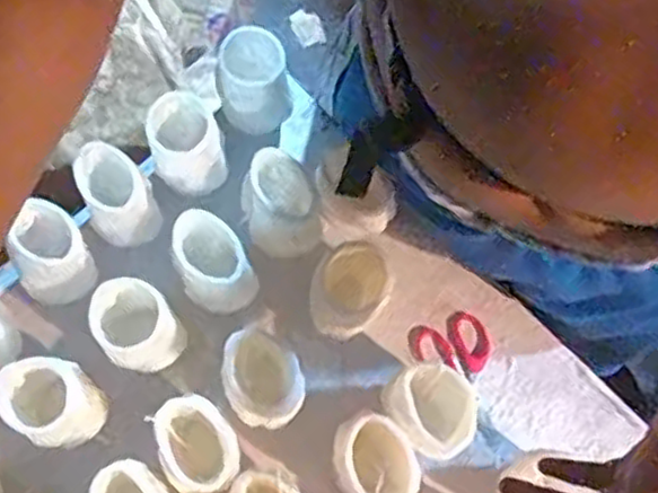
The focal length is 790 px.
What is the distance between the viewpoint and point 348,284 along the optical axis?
2.409ft

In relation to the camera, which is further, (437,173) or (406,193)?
(406,193)

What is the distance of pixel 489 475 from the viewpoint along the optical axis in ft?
2.315

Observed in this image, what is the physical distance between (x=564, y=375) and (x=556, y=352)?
0.021 meters

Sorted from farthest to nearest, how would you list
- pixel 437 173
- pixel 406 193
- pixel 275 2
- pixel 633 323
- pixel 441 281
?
pixel 275 2, pixel 441 281, pixel 633 323, pixel 406 193, pixel 437 173

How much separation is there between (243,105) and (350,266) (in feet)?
0.587

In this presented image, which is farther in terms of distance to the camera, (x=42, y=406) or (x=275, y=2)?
(x=275, y=2)

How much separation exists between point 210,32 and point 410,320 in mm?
679

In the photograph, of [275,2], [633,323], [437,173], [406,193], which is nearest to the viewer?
[437,173]

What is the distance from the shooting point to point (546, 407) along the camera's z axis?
731mm

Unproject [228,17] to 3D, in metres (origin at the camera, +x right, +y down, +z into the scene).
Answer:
(-0.161, -0.368, 1.232)

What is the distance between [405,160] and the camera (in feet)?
1.785

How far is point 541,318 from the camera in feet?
2.484

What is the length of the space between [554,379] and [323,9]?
3.607 feet

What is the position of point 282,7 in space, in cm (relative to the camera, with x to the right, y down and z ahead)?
(-9.5, -49.2, 158.1)

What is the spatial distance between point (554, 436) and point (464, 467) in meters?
0.086

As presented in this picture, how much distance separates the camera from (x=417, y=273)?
759mm

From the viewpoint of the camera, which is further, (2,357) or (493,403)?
(493,403)

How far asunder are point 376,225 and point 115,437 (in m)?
0.310

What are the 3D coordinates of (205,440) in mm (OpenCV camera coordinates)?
(-111, 173, 713)

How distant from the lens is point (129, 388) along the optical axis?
745 mm

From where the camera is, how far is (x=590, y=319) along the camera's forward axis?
701 mm

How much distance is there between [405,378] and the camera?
646 millimetres
